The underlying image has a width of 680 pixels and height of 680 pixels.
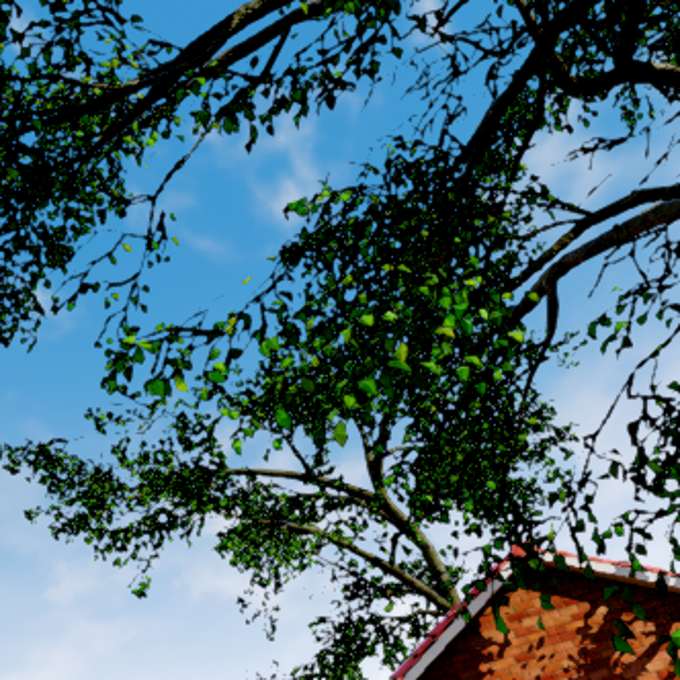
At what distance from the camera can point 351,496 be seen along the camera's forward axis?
127 ft

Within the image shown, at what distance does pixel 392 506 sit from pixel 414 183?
89.0 ft

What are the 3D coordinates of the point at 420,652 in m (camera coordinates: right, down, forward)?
(1.26, 4.95, 9.89)

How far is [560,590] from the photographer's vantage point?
35.2 ft

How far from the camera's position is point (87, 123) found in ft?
38.1

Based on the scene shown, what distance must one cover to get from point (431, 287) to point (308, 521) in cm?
2768

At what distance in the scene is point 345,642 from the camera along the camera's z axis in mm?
34214

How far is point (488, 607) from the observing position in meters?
10.6

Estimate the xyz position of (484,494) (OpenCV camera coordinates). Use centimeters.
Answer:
(649, 735, 3053)

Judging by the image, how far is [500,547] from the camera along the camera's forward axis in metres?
4.61

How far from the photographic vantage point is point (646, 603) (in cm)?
1058

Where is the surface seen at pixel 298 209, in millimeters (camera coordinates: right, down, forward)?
(-680, -1775, 9899)

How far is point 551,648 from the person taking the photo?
400 inches

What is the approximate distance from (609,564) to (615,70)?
7172 mm

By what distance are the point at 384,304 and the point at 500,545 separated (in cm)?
329

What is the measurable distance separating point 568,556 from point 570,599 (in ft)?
2.27

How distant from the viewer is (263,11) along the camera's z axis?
692 centimetres

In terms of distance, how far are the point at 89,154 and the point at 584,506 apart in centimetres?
643
